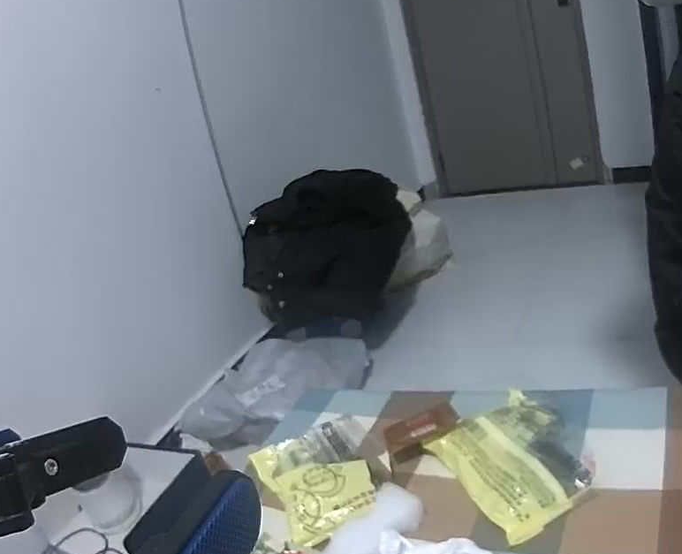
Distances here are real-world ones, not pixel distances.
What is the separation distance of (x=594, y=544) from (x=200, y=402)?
1.031 meters

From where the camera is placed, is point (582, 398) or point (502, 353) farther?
point (502, 353)

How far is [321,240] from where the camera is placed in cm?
132.3

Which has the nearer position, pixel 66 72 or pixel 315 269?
pixel 66 72

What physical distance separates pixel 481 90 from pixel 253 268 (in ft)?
5.256

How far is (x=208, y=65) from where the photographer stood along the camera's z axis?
1.433 m

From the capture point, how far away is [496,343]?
4.302ft

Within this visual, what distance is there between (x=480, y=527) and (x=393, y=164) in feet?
7.349

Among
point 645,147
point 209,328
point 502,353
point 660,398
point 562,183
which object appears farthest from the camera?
point 562,183

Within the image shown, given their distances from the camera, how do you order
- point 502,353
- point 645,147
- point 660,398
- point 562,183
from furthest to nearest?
point 562,183 → point 645,147 → point 502,353 → point 660,398

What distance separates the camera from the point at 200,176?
1420 millimetres

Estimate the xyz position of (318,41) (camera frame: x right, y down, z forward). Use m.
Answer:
(-0.126, -0.876, 1.926)

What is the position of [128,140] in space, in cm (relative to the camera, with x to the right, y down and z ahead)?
(-52.3, -32.3, 121.0)

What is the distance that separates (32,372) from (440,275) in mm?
1302

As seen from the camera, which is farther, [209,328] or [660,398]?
[209,328]

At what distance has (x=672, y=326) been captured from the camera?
52.4cm

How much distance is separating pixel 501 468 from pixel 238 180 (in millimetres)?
1338

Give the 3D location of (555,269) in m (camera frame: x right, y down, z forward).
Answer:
(0.661, -0.026, 1.597)

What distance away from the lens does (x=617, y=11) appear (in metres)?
1.936

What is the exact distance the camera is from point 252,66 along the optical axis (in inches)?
63.20

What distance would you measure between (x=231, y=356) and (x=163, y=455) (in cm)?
51.8

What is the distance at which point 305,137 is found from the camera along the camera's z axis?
6.066 ft

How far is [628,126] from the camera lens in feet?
7.005
